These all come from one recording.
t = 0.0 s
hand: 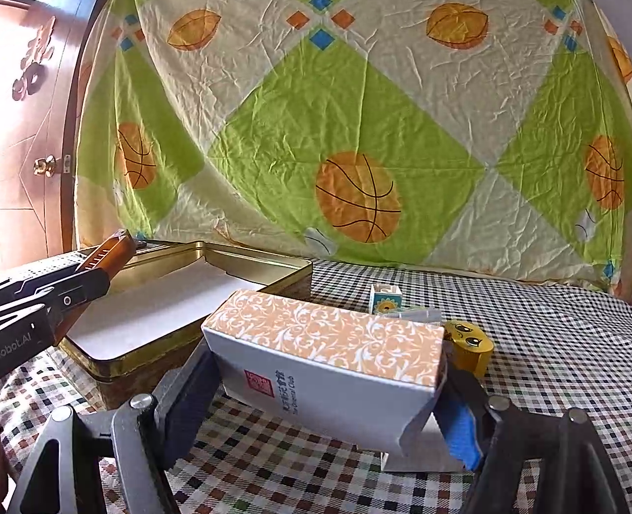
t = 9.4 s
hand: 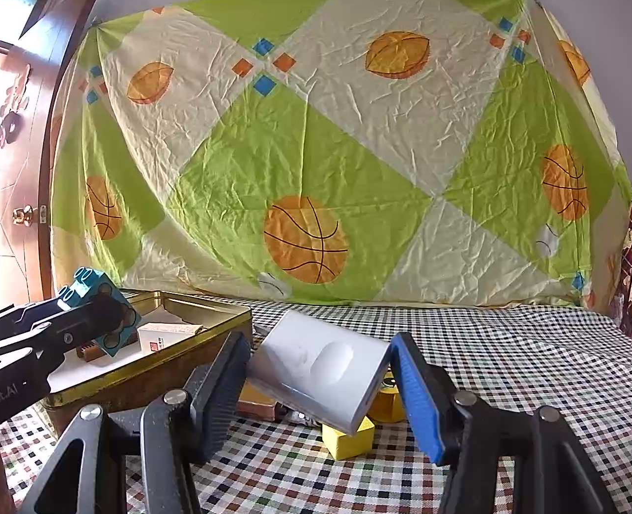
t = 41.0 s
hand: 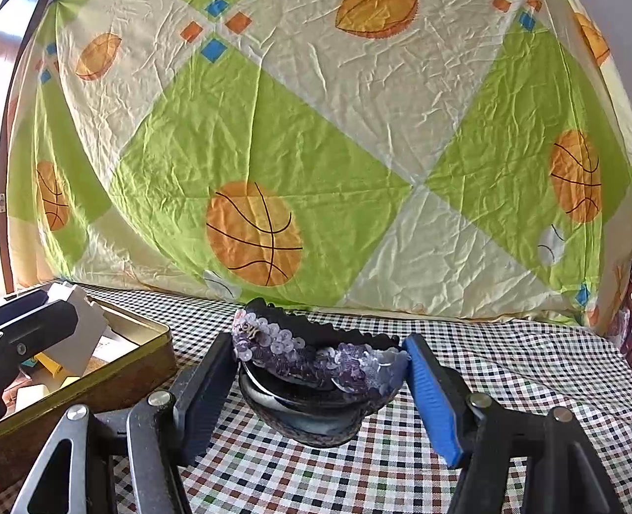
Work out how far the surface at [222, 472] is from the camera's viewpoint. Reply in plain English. Roughly 17.3 cm.
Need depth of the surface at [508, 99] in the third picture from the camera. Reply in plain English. Estimated at 36.1 cm.
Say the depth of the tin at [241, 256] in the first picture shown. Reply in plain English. Roughly 42.5 cm from the viewpoint.
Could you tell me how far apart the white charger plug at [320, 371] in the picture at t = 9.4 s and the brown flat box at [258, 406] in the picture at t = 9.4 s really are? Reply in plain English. 15.1 cm or so.
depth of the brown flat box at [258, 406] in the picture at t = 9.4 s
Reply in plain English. 22.3 cm.
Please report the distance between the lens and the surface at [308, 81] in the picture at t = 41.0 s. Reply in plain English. The surface at [308, 81] in the picture at t = 41.0 s sits about 39.7 cm away.
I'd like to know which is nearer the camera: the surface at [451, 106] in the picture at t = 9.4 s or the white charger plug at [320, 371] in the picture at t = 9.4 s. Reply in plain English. The white charger plug at [320, 371] in the picture at t = 9.4 s.
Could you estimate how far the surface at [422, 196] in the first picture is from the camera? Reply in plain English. It's about 50.3 cm away.
